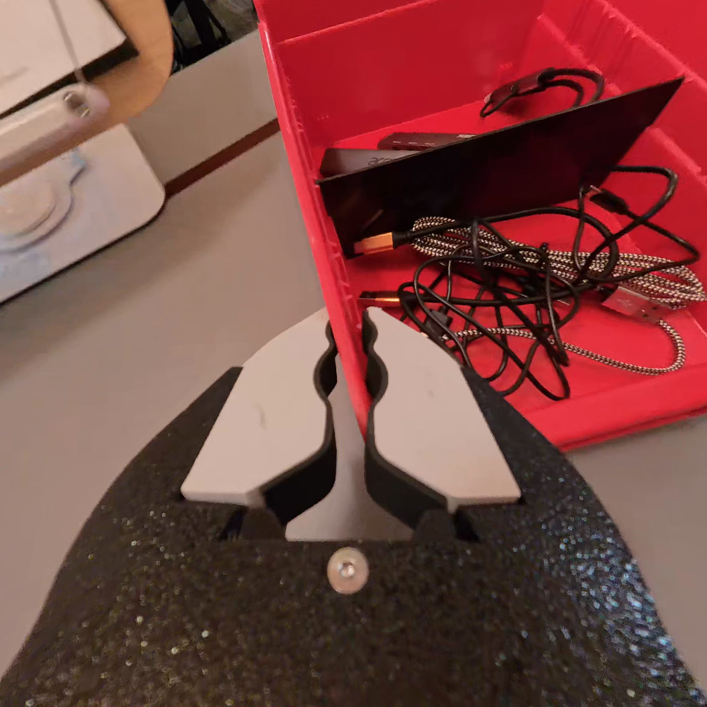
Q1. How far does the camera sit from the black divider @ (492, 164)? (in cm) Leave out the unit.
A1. 18.3

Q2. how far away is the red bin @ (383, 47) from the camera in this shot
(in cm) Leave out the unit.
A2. 23.4

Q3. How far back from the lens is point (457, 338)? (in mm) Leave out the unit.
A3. 183

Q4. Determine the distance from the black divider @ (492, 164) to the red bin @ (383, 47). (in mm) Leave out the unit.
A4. 139

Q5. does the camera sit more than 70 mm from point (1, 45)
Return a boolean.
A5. true

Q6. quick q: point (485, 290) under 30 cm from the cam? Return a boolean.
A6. true

